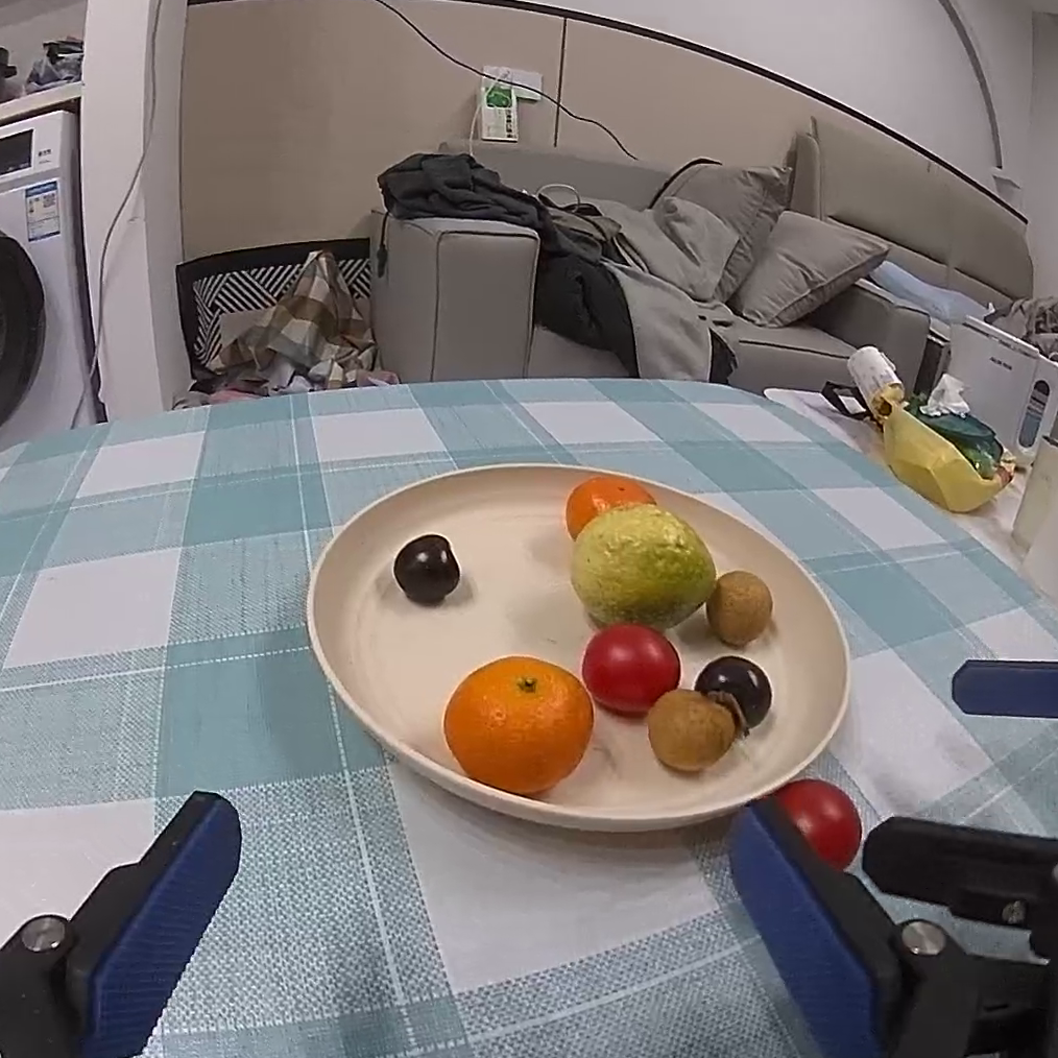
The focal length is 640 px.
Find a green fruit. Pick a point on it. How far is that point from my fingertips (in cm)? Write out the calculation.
Where the fingertips would meet: pixel (482, 789), depth ≈ 13.1 cm
Green fruit: pixel (643, 566), depth ≈ 23.8 cm
Ahead = object depth - fingertip depth = 23.8 - 13.1 = 10.7 cm
Right of the fingertips ≈ 6.1 cm
Down from the fingertips ≈ -5.6 cm
Straight-line distance = √(ahead² + right² + down²) = √(10.7² + 6.1² + (-5.6)²) = 13.5 cm
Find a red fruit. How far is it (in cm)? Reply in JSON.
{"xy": [630, 668], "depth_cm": 21.7}
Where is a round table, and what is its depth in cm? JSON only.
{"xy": [82, 612], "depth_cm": 26.0}
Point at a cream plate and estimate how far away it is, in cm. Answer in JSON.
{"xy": [374, 632], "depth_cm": 25.8}
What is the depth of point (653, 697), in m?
0.219
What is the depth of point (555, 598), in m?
0.286
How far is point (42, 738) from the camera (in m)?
0.202
